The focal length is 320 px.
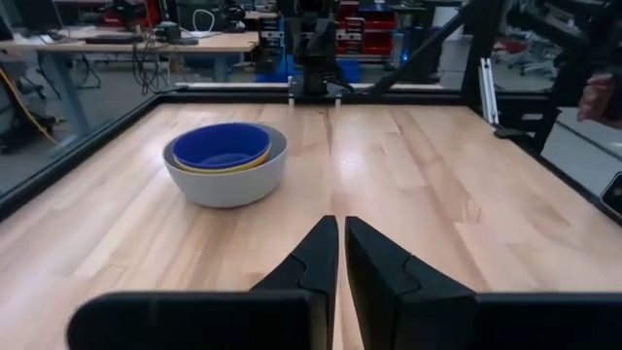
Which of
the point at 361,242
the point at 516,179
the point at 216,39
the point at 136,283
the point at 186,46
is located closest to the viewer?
the point at 361,242

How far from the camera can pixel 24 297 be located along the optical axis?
0.901 ft

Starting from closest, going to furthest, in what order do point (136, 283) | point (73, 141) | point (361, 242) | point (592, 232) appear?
point (361, 242) < point (136, 283) < point (592, 232) < point (73, 141)

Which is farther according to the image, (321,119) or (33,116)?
(33,116)

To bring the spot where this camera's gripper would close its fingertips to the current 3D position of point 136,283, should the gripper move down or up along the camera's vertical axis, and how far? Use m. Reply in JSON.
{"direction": "down", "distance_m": 0.079}

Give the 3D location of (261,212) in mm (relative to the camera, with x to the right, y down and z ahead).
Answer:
(-64, 42, 389)

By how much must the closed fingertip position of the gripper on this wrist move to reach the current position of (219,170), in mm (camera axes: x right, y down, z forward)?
(-117, -27, 248)

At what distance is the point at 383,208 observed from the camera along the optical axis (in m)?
0.403

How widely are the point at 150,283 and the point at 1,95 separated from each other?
3373 millimetres

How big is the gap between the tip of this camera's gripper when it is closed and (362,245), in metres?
0.028

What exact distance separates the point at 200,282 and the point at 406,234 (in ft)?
0.739

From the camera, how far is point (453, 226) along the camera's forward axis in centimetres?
37.6

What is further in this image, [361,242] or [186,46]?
[186,46]

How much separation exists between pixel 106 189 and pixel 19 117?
3271mm

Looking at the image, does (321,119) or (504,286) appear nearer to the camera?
(504,286)

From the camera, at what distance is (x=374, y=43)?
15.157ft

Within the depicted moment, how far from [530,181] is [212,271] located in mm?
466

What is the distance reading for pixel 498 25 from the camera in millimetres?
685

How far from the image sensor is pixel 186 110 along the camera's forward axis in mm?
702

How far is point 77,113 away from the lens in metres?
2.790

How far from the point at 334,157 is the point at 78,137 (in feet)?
10.461

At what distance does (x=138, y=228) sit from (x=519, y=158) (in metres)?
0.590

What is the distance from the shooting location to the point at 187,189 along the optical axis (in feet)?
1.237

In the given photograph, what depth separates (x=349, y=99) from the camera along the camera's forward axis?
75.6 cm

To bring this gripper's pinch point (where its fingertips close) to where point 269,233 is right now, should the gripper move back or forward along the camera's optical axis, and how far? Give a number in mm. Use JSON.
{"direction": "forward", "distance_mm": 246}

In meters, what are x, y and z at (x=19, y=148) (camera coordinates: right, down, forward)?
(-2.512, -0.254, 2.661)

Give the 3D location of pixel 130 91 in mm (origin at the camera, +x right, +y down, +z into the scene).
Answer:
(-2200, -1036, 3752)
